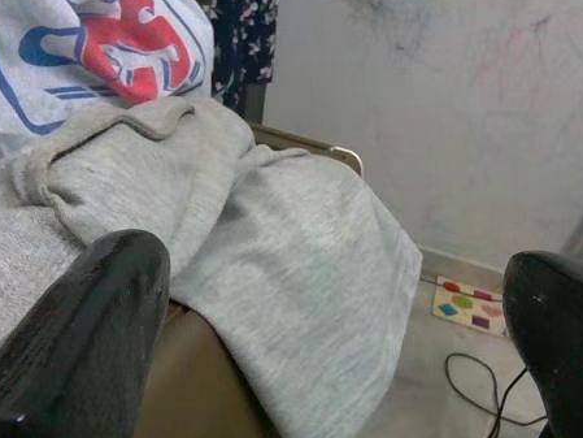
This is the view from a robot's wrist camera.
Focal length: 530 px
From where the camera stands, is the spot at <292, 286> or the spot at <175, 290> closer? Tell me briefly.
The spot at <175, 290>.
Tell me how far into the scene the spot at <317, 299> sits, measured from the camera. Answer in a sentence.
The spot at <317, 299> sits about 27.6 centimetres away.
How far from the spot at <111, 172> is the spot at <175, 290>? Answer in a sentence.
I'd say 7.4 centimetres.
Is the spot at <100, 190> less than 7 centimetres out from the lens? (yes/no)
no
Between the spot at <317, 299> and the spot at <243, 0>, how far is it? Answer in a sentence.
My estimate is 84.9 centimetres.
How far off is the spot at <278, 293> from whoever took this picture? Answer in a sentence.
That's 26.0 centimetres.
